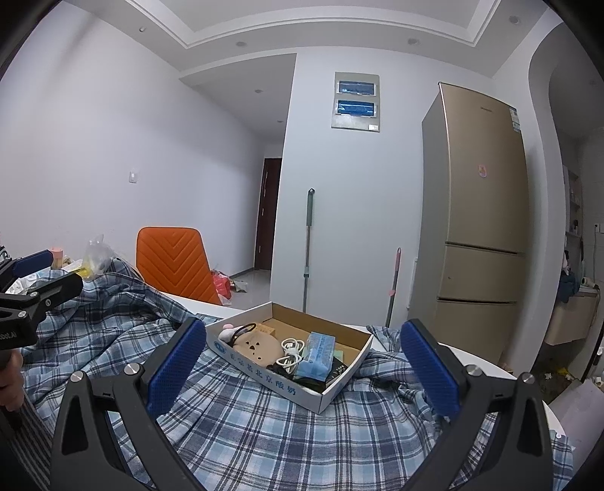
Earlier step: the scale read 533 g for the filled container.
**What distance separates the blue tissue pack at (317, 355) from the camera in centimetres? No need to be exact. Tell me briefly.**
Estimated at 30 centimetres.

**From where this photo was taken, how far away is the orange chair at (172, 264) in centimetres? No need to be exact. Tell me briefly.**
Approximately 94 centimetres.

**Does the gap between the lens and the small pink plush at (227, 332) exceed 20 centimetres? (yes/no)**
Yes.

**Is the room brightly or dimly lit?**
Fairly brightly lit

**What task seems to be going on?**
Sorting or packing small items

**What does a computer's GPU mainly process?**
Graphics

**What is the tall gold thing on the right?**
A refrigerator

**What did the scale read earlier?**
533 g

